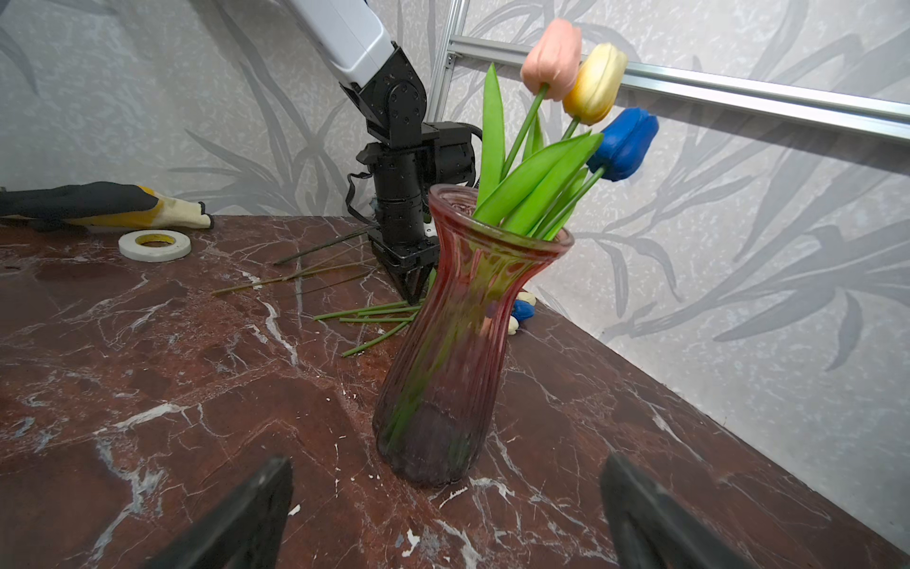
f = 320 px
The gripper's vertical error to the blue tulip near (630,133), expressed in its own frame, is 7.8 cm up.
The horizontal offset in the image from the tool tip to the blue tulip near (630,133) is 12.4 cm right.
The fingertips would come level with the blue tulip near (630,133) after a forward move of 16.3 cm.
